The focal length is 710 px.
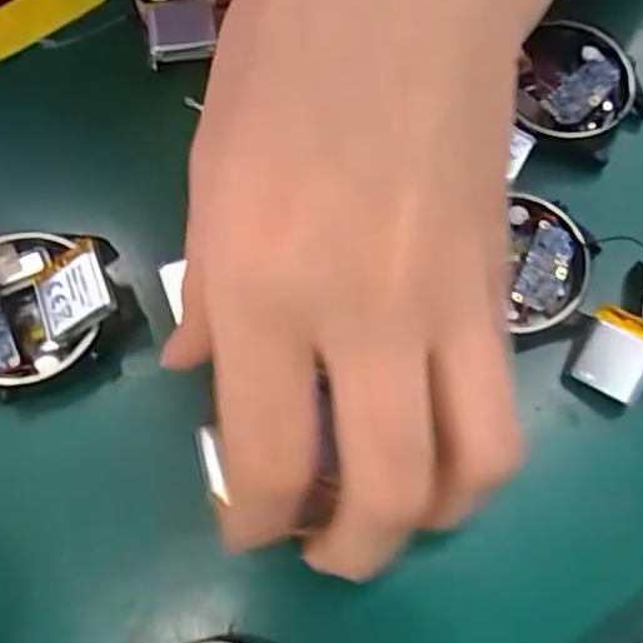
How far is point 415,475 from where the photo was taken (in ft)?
0.46

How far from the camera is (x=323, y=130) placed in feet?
0.44

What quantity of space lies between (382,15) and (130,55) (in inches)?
5.26

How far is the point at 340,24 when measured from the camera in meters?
0.14

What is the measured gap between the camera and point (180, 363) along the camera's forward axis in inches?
7.42

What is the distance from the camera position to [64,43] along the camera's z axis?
0.819ft

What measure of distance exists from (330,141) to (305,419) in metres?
0.05

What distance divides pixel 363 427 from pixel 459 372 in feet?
0.07

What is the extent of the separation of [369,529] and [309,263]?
0.183 feet

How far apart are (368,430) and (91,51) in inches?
6.89

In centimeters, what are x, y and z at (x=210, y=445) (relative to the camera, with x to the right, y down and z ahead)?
(-2.7, 3.2, 18.3)

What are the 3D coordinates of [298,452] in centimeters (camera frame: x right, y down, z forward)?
(-0.4, 2.6, 14.1)

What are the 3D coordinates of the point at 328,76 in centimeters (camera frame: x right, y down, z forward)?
(0.2, -4.6, 13.7)

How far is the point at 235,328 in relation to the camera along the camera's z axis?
139mm

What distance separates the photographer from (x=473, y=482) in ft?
0.47

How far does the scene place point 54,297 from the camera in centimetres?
20.4

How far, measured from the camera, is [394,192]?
0.13 metres
